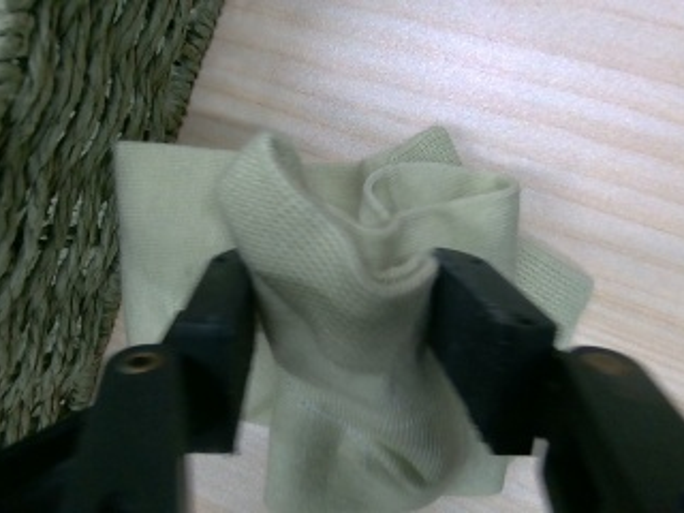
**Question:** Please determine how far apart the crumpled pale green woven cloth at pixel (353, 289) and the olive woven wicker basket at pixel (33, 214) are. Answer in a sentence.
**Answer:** The segment joining the crumpled pale green woven cloth at pixel (353, 289) and the olive woven wicker basket at pixel (33, 214) has a length of 6.3 centimetres.

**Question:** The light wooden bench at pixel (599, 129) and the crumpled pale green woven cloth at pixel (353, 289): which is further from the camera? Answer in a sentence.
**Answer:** Comparing how far the light wooden bench at pixel (599, 129) and the crumpled pale green woven cloth at pixel (353, 289) are from the camera, the farther is the light wooden bench.

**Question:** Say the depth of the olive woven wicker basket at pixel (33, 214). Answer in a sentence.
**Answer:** The olive woven wicker basket at pixel (33, 214) lies at roughly 8.5 centimetres from the camera.

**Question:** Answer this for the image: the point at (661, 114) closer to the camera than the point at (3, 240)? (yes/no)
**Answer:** no

